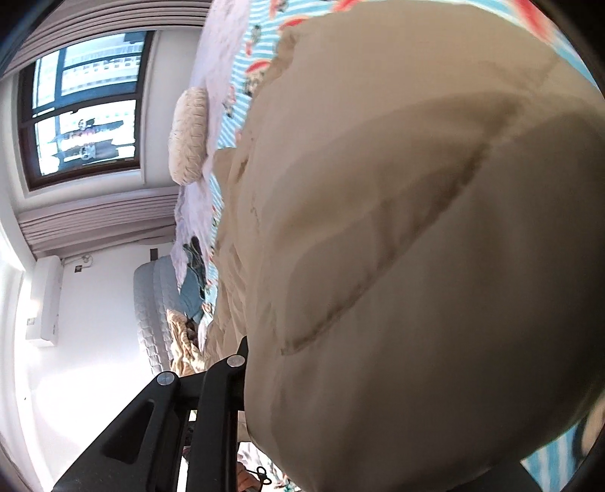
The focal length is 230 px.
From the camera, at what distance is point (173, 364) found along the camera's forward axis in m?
1.056

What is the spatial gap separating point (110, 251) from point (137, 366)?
124.8cm

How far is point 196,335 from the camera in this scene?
1127 mm

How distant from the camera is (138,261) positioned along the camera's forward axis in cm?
193.7

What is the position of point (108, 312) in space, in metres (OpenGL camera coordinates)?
(-1.642, -0.478, -1.495)

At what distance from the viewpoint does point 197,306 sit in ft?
3.797

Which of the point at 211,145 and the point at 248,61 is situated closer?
the point at 248,61

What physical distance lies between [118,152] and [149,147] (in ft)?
1.320

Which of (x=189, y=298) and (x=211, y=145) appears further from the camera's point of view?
(x=189, y=298)

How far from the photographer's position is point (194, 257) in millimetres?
980

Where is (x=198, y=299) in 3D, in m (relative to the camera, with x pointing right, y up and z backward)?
(-0.509, -0.217, -1.119)

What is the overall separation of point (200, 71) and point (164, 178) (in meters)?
1.326

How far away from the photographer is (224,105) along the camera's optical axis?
0.450 metres

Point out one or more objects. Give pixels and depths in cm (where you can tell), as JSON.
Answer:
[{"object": "padded headboard", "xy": [151, 314], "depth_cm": 140.6}, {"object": "coat", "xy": [416, 235]}]

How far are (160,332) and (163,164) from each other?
1378 millimetres

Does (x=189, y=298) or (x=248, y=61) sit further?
(x=189, y=298)

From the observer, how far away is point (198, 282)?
1048 mm

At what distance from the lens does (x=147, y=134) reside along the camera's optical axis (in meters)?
1.389
